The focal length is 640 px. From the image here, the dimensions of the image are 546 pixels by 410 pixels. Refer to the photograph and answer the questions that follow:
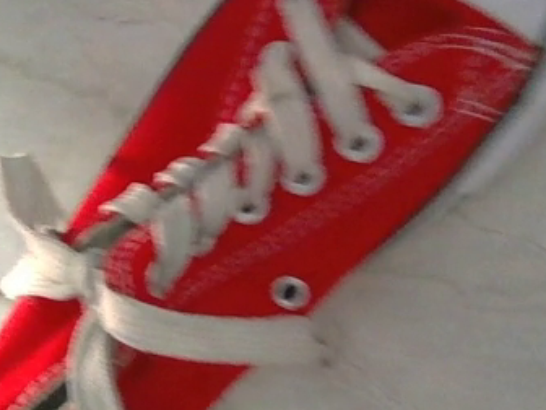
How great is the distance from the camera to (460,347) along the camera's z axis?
0.610 ft

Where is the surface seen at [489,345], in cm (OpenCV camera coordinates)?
(6.1, 4.0, 18.4)

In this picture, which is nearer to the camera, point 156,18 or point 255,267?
point 255,267

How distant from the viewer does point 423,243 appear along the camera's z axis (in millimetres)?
192

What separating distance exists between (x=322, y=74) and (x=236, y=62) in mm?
31

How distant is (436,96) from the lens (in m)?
0.157

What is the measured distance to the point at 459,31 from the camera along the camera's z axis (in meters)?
0.156

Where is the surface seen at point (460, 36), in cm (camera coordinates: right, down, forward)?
(4.3, -3.8, 15.6)

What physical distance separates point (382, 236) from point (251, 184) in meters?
0.035

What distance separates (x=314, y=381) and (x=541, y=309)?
67 millimetres

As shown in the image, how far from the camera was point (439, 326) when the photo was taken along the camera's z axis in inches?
7.40

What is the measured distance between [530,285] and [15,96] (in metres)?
0.185

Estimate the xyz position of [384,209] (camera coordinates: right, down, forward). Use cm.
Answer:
(2.7, 0.1, 16.0)

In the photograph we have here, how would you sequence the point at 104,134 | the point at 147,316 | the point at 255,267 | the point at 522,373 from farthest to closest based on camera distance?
the point at 104,134 > the point at 522,373 > the point at 255,267 > the point at 147,316

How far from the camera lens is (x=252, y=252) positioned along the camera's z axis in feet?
0.520

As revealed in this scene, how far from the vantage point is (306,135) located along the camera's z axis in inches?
6.13

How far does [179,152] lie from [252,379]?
7.5 centimetres

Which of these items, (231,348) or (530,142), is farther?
(530,142)

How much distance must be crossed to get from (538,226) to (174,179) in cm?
10.3

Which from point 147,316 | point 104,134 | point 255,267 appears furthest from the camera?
point 104,134

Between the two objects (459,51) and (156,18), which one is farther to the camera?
(156,18)

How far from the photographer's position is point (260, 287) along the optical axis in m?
0.160

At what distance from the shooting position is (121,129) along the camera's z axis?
22.0 cm
